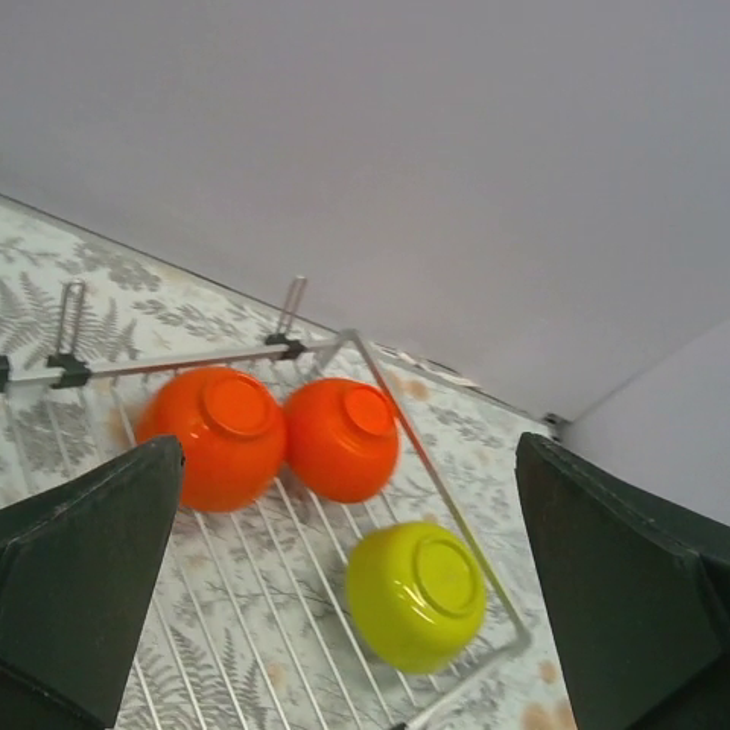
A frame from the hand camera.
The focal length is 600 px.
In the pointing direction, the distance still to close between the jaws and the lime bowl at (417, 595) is 6 centimetres.
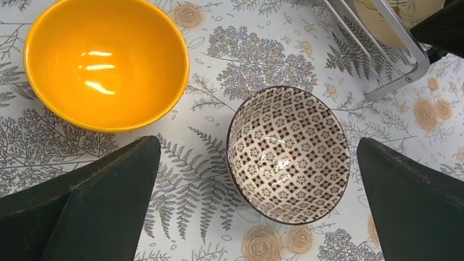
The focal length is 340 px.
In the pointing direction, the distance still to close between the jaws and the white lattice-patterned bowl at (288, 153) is 10 centimetres.
